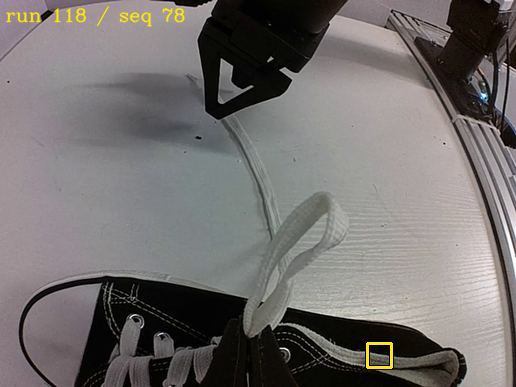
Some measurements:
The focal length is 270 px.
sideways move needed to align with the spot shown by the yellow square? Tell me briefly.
About 2.6 inches to the right, I think.
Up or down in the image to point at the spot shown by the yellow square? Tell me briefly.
Down, toward the spot shown by the yellow square.
